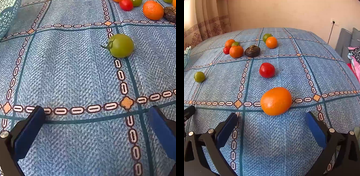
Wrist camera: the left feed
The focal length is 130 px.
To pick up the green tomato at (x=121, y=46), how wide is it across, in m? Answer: 0.030 m
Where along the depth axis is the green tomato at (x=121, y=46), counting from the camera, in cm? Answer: 13.3 cm
